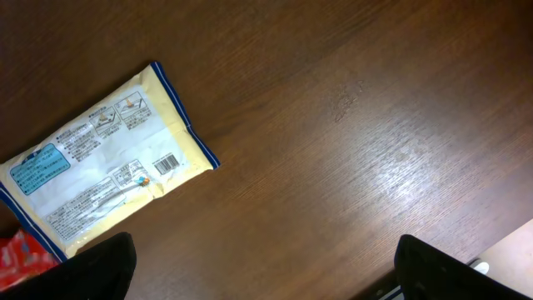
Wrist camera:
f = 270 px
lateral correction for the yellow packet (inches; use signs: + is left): 7.2
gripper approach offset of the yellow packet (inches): 7.5
